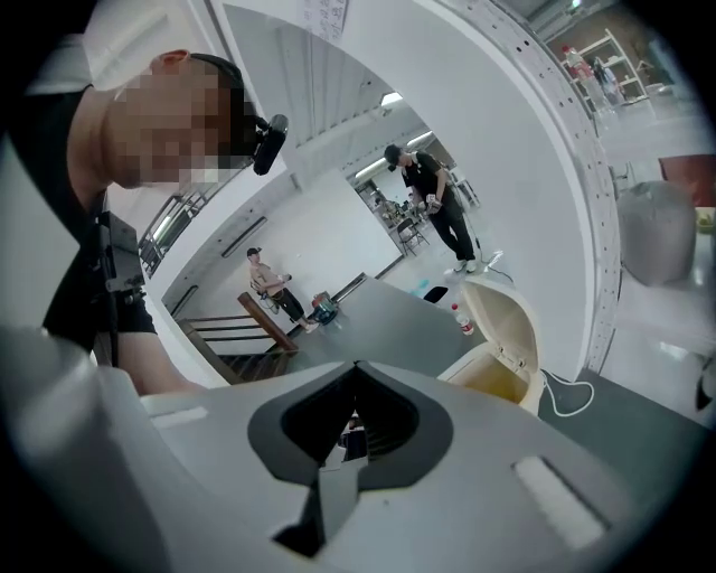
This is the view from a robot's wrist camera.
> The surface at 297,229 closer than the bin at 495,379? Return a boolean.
false
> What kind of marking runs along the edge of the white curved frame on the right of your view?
A row of small dark holes or dots.
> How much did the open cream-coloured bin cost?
Can't tell from the photo.
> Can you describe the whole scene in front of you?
You are looking through a fisheye lens at a bright indoor space with white walls and a grey surface, with a dark-tipped gripper at the bottom. A person with a pixelated face and something strapped to their head is close by on the left, and two other people in caps stand further back. An open cream-coloured bin with a lid sits to the right of the gripper, near a bottle with a red cap.
